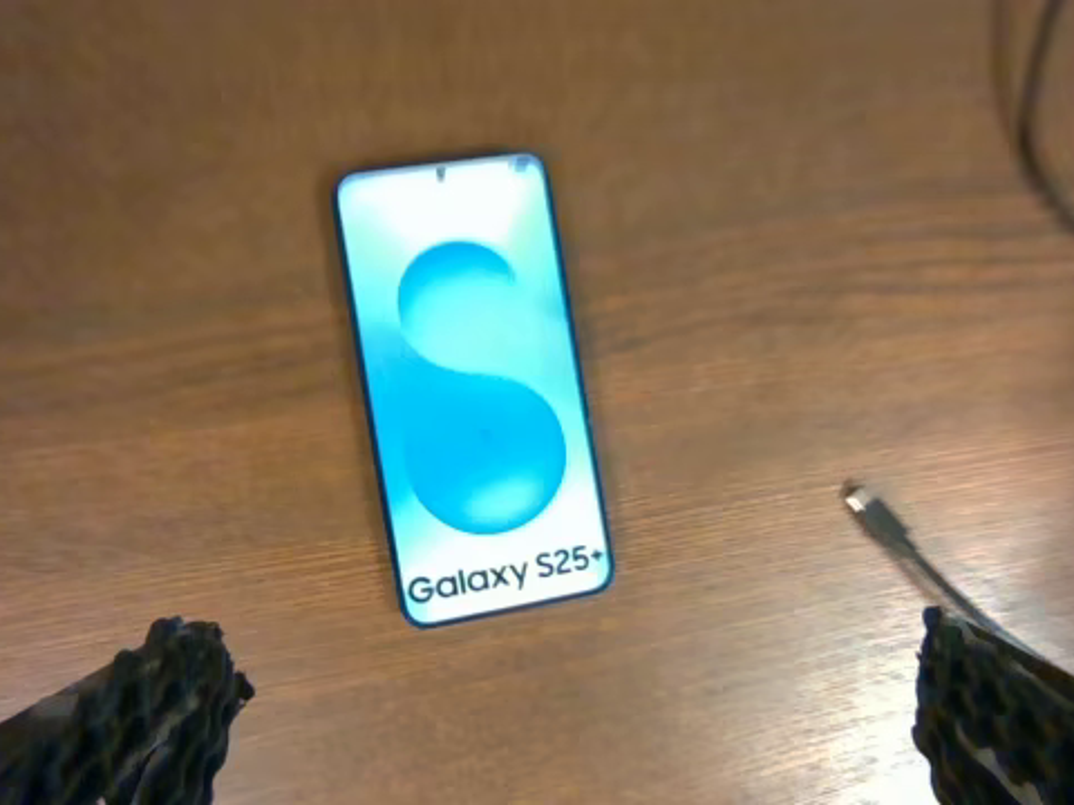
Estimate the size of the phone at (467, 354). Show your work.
Actual span ≈ 15.8 cm
Endpoints: (436, 163), (510, 609)
Span in the image = sqrt((510 - 436)^2 + (609 - 163)^2) = 452 px
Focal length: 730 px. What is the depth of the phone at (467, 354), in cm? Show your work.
Distance from the camera = focal length * actual span / span in the image = 730 * 15.8 / 452 = 25.5 cm
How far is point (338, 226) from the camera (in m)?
0.25
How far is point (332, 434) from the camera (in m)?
0.25
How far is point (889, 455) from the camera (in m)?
0.29
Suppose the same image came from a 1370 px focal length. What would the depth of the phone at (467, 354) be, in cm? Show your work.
Distance from the camera = focal length * actual span / span in the image = 1370 * 15.8 / 452 = 47.9 cm
